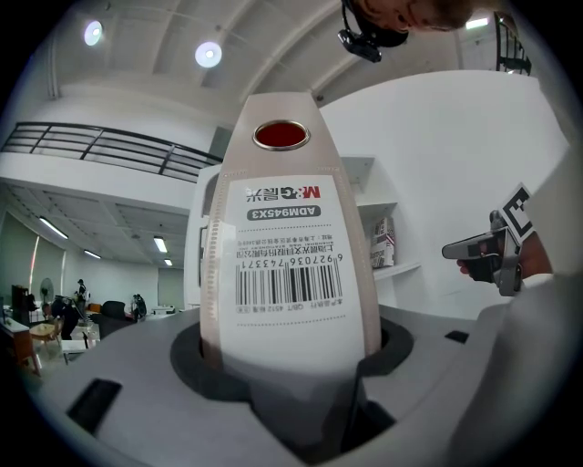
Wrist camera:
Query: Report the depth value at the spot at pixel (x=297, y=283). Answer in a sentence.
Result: From the viewpoint of this photo, the spot at pixel (x=297, y=283) is 6.1 cm away.
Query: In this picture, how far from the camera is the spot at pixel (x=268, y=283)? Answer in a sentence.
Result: From where the picture was taken, the spot at pixel (x=268, y=283) is about 6.0 cm away.
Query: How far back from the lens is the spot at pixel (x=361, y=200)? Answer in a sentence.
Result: In this image, the depth of the spot at pixel (x=361, y=200) is roughly 84.8 cm.
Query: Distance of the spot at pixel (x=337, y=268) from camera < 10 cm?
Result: Yes.
